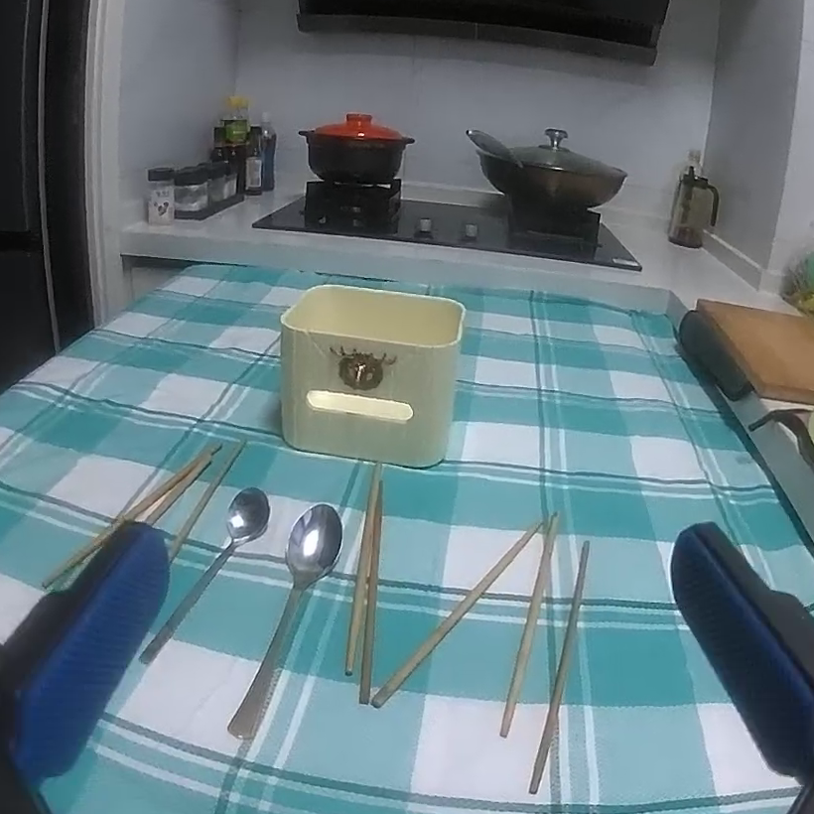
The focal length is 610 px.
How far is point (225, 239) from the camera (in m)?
1.06
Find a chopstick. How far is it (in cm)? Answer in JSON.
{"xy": [535, 528], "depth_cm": 48.7}
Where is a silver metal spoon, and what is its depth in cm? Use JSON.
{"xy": [315, 537], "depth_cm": 42.8}
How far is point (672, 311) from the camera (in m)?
0.98
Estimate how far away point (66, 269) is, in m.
1.04
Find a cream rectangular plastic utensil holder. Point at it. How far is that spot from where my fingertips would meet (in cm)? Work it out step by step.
Where the fingertips would meet: pixel (421, 512), depth: about 12.9 cm
Cream rectangular plastic utensil holder: pixel (364, 358), depth: about 52.3 cm
Forward = object depth - fingertip depth = 52.3 - 12.9 = 39.4 cm
Right of the fingertips: about -4.6 cm
Down from the fingertips: about -2.4 cm
Distance = sqrt(forward^2 + right^2 + down^2) = sqrt(39.4^2 + (-4.6)^2 + (-2.4)^2) = 39.7 cm
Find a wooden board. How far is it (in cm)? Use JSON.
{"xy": [788, 353], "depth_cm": 69.1}
